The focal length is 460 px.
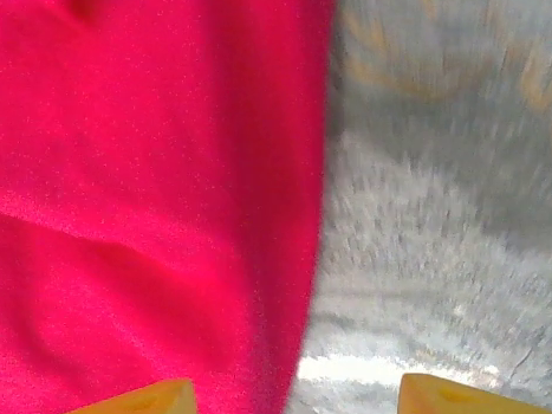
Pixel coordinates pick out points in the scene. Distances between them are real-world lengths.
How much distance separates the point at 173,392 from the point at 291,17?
0.309ft

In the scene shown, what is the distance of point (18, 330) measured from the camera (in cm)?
17.2

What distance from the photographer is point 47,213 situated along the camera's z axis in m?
0.156

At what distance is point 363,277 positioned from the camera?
0.441ft

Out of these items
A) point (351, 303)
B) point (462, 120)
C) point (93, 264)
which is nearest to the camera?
point (462, 120)

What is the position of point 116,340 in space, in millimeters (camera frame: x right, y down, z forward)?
(-56, 47, 162)

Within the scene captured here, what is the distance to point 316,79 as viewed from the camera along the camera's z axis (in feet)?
0.408

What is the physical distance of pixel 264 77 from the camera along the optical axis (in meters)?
0.128

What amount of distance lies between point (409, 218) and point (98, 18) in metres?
0.107

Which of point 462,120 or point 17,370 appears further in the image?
point 17,370

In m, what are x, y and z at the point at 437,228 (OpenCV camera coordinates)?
(0.044, 0.006, 0.125)

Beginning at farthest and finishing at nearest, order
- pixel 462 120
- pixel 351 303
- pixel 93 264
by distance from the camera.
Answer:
pixel 93 264, pixel 351 303, pixel 462 120

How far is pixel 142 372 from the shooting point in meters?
0.162

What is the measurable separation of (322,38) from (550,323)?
0.322 feet

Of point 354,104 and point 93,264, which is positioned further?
point 93,264

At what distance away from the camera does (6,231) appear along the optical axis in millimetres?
168

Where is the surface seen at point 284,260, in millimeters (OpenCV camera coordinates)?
(3, 16, 140)

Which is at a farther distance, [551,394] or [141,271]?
[141,271]

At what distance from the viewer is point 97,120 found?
0.146 metres

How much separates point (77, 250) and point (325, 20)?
11.0cm

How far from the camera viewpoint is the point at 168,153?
14.0 cm

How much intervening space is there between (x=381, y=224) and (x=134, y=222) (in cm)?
7.7

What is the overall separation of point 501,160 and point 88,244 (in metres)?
0.131
